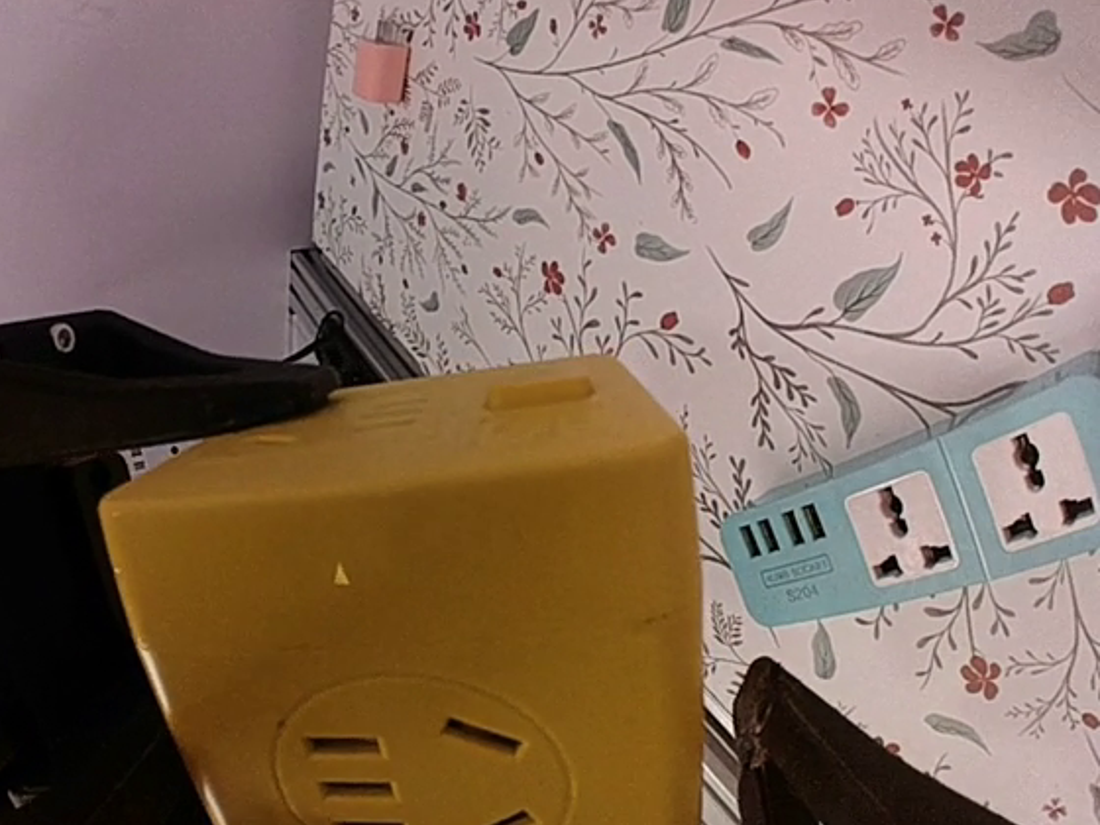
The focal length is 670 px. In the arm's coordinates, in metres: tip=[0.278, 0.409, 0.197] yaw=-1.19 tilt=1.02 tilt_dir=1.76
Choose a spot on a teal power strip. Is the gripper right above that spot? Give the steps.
Teal power strip: pixel (979, 501)
Where the gripper would land: (913, 451)
Offset right in the image ≈ 0.025 m
Offset up in the image ≈ -0.009 m
Image right, in the arm's axes = (cos(yaw), sin(yaw)) = (cos(-1.19), sin(-1.19)) = (0.372, -0.928)
Image up, in the arm's axes = (-sin(yaw), cos(yaw)) = (0.928, 0.372)
Move = offset right × image right + offset up × image up = 0.025 × (0.372, -0.928) + (-0.009) × (0.928, 0.372) = (0.001, -0.027) m
New position = tip + move = (0.278, 0.409) + (0.001, -0.027) = (0.279, 0.382) m
Distance to move = √(0.001² + (-0.027)²) = 0.027 m
Lined up (within 0.02 m)? 0.027 ≥ 0.02, so no
